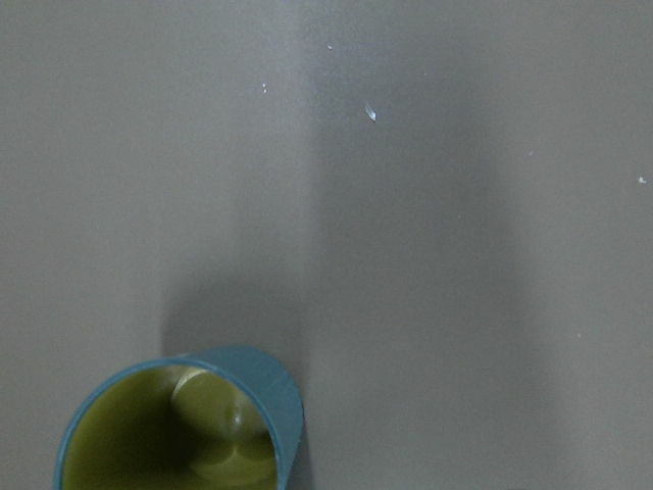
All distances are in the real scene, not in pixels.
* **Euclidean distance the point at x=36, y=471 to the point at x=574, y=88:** 38.2 centimeters
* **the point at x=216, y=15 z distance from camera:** 29.8 centimeters
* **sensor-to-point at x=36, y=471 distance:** 26.3 centimeters
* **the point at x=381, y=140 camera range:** 28.2 centimeters
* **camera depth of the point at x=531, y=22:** 28.9 centimeters
